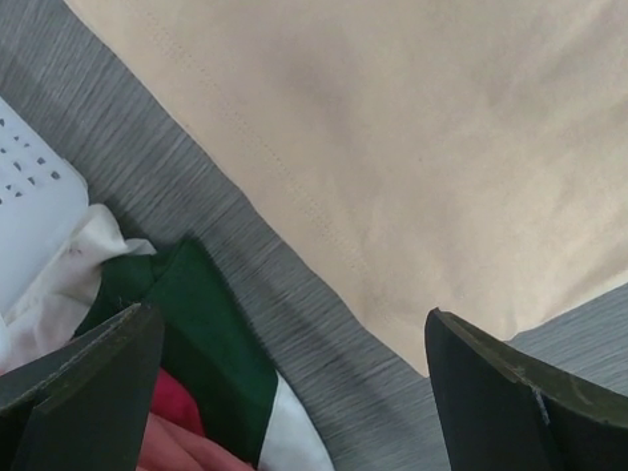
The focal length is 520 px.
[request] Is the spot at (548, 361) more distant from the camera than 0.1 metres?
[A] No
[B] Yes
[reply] [B] Yes
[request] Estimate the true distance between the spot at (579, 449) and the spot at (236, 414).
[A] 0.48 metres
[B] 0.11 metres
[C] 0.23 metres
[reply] [C] 0.23 metres
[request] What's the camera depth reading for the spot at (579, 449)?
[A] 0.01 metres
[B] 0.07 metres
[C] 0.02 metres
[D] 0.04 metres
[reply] [B] 0.07 metres
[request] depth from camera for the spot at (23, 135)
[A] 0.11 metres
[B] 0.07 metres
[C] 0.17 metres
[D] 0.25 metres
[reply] [D] 0.25 metres
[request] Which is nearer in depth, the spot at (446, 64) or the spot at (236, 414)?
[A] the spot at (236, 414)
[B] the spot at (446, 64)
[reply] [B] the spot at (446, 64)
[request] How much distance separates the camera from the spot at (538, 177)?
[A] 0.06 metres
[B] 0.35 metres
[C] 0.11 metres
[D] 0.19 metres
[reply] [D] 0.19 metres
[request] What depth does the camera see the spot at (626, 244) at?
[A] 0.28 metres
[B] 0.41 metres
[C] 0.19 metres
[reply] [C] 0.19 metres
